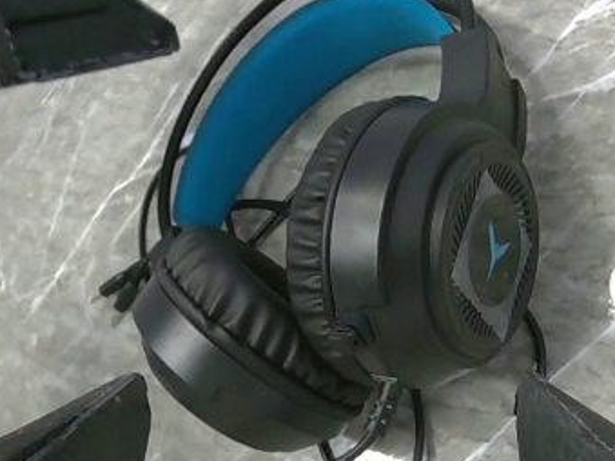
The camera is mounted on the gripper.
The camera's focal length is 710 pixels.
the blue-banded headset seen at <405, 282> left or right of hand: right
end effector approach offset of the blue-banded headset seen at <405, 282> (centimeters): 6
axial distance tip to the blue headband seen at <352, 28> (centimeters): 23
